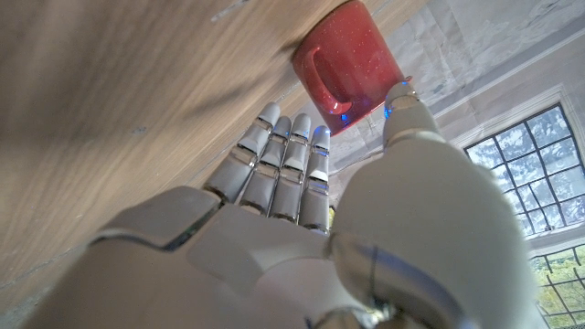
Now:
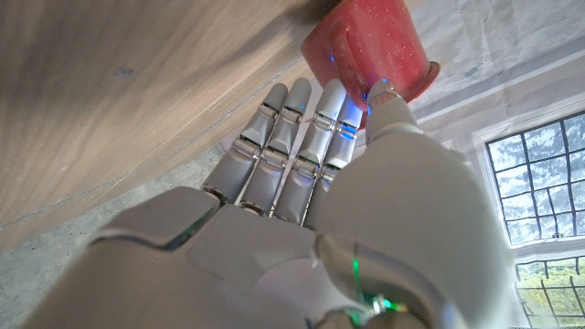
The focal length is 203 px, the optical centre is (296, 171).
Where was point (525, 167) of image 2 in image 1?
[503, 167]
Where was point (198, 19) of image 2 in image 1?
[196, 84]
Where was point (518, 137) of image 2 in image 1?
[491, 140]
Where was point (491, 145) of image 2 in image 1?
[469, 150]
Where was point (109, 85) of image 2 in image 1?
[127, 140]
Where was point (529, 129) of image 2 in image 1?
[499, 132]
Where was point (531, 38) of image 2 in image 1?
[482, 56]
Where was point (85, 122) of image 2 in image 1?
[104, 172]
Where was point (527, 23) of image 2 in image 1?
[476, 44]
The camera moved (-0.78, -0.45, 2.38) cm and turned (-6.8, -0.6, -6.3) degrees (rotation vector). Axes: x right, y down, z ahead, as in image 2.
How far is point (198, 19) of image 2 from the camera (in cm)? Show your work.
Same point in image 1: (196, 84)
Lens distortion: small, but non-square pixels can throw off triangulation
Estimated depth ≈ 9.8 cm
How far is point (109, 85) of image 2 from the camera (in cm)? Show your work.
Same point in image 1: (127, 140)
Lens distortion: small, but non-square pixels can throw off triangulation
Estimated depth ≈ 10.6 cm
